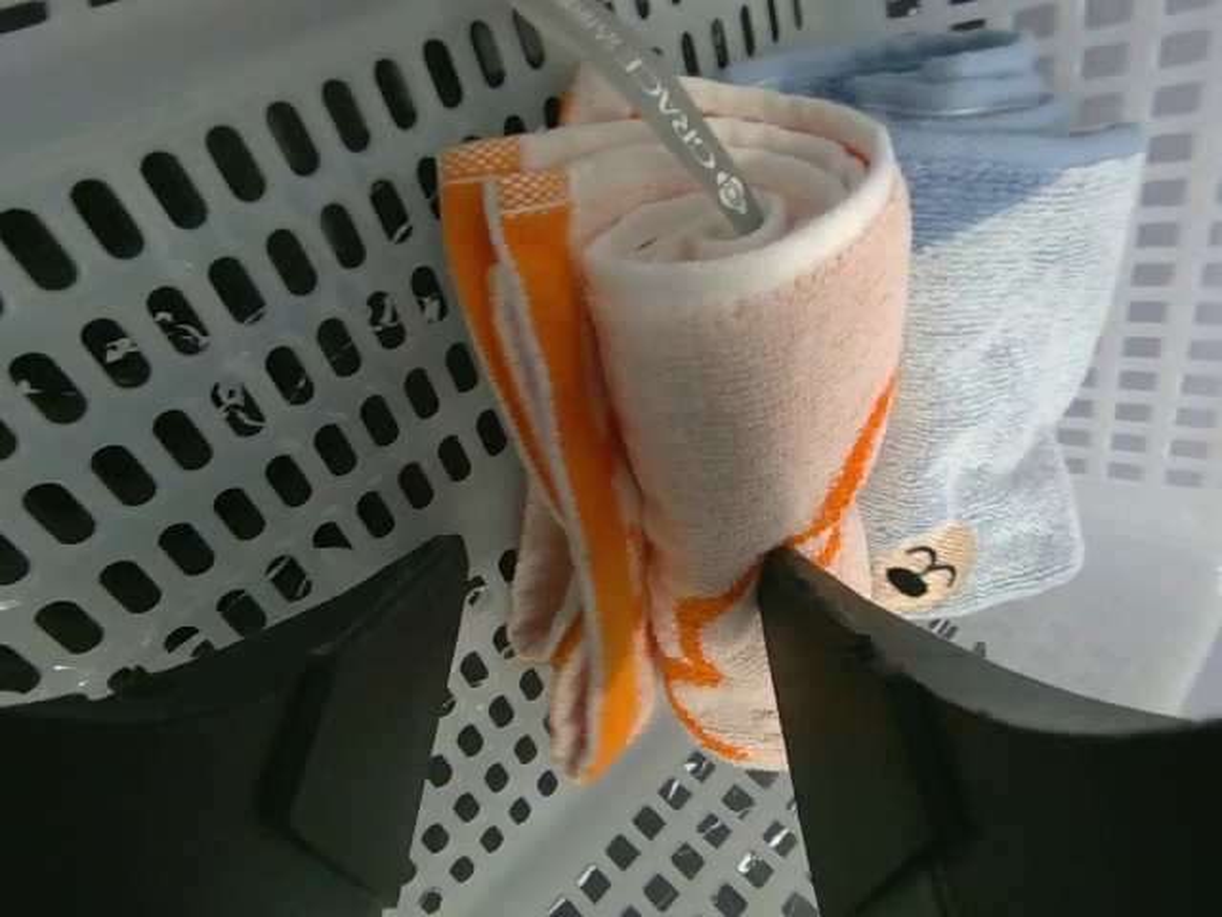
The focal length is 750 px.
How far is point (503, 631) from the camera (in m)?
0.17
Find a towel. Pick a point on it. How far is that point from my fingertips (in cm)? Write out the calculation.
Where the fingertips would meet: at (604, 562), depth ≈ 14.9 cm
Towel: at (694, 381), depth ≈ 10.8 cm
Ahead = object depth − fingertip depth = 10.8 − 14.9 = -4.1 cm
Right of the fingertips ≈ 1.4 cm
Down from the fingertips ≈ -3.2 cm
Total distance = √(ahead² + right² + down²) = √((-4.1)² + 1.4² + (-3.2)²) = 5.4 cm
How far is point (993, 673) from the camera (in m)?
0.08
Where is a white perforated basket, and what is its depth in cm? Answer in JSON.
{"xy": [249, 415], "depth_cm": 11.7}
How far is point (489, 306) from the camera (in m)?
0.12
